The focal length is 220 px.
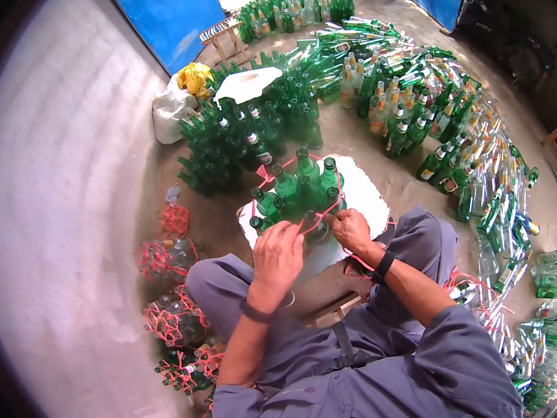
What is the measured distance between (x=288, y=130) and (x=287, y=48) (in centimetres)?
87.8

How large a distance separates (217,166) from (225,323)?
63.0 centimetres

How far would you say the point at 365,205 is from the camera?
644 millimetres

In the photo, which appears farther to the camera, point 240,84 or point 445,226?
point 240,84

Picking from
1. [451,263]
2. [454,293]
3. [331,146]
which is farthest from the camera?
[331,146]

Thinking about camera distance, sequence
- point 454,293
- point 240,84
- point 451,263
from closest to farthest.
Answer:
1. point 451,263
2. point 454,293
3. point 240,84

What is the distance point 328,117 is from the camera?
3.333 ft

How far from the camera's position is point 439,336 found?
0.223 m

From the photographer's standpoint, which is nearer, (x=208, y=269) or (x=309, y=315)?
(x=208, y=269)

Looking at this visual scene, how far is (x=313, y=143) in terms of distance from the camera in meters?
0.948

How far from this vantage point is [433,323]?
0.820ft

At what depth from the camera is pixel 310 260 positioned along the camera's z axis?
0.649m

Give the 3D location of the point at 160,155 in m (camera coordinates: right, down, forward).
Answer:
(-0.759, -0.335, 1.198)

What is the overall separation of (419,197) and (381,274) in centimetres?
64.0

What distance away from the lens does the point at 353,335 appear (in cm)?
36.9

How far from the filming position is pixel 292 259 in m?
0.360

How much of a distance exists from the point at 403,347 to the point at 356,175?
0.539 metres

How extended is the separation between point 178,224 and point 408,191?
1.131 metres

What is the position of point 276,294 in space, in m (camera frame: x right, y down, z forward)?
(-0.005, 0.142, 0.340)

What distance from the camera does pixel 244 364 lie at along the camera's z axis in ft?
0.978

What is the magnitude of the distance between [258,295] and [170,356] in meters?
0.866

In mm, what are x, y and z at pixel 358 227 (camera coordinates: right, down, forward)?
(164, 39, 417)

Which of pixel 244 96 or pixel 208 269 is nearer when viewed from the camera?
pixel 208 269
